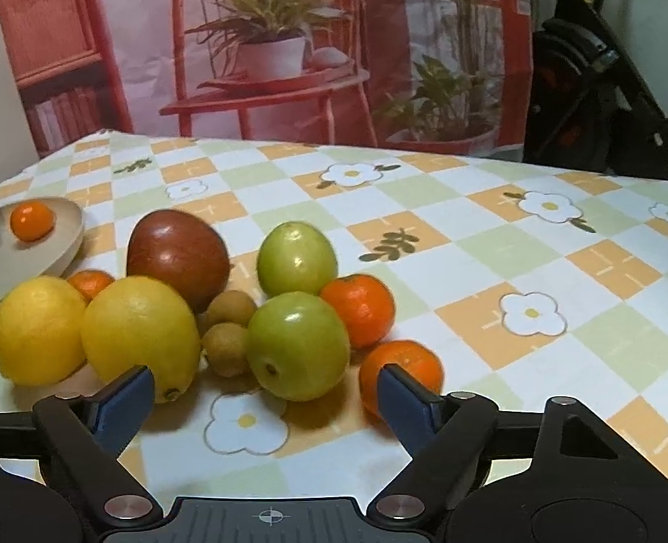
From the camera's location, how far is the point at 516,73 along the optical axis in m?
1.110

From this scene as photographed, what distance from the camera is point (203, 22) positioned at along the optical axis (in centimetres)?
79.3

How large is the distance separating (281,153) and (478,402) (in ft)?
1.397

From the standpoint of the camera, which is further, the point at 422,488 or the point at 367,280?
the point at 367,280

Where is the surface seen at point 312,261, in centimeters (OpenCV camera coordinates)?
(-1.1, -0.5, 24.5)

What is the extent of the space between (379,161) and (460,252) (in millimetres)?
177

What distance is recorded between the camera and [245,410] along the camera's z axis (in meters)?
0.206

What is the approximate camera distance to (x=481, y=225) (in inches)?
13.09

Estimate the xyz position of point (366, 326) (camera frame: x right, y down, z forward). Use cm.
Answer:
(1.6, 2.6, 22.1)

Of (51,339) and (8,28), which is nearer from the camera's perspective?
(51,339)

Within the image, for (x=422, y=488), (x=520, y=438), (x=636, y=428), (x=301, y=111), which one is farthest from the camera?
(x=301, y=111)

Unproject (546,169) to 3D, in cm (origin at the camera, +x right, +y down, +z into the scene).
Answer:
(21.4, -9.8, 41.9)

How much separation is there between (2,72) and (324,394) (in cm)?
121.6

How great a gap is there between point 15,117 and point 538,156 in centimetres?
150.5

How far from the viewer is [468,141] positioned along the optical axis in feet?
3.866

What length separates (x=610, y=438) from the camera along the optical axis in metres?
0.074

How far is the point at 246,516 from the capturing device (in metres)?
0.057

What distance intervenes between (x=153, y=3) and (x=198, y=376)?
811mm

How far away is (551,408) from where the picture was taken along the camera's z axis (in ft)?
0.292

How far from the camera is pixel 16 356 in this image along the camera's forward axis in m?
0.187

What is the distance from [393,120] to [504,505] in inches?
43.03

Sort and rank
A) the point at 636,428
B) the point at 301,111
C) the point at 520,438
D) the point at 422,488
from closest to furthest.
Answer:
the point at 422,488 → the point at 520,438 → the point at 636,428 → the point at 301,111
